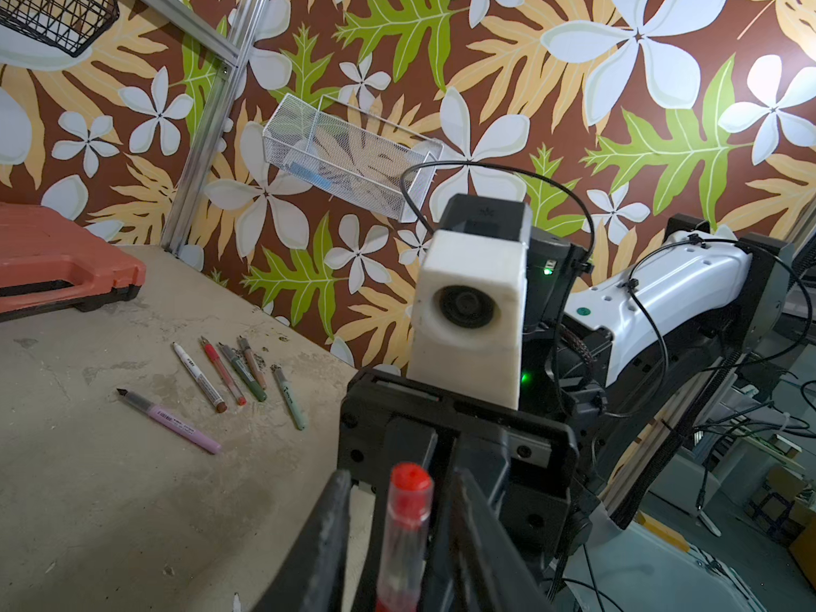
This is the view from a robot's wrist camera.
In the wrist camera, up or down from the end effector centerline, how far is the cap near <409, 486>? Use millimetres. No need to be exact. 15 up
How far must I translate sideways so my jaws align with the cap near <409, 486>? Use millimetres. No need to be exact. 2 to the right
